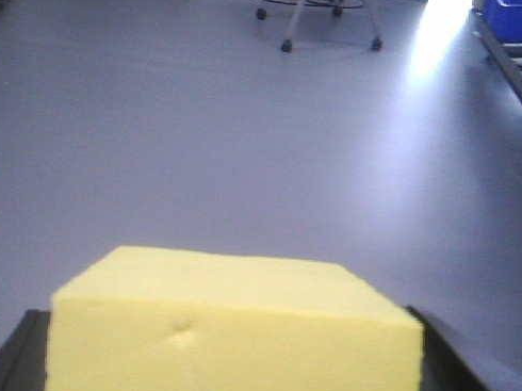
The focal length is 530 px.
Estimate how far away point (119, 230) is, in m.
1.563
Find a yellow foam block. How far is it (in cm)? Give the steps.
Pixel: (196, 362)
Edge pixels: (47, 360), (420, 360)
Size in the image = 420 − 47 = 373 px
Actual size ≈ 6.1 cm
Distance from the camera = focal length × actual size / size in the image = 530 × 6.1 / 373 = 8.7 cm
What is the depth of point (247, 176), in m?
1.824
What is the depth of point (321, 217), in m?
1.675
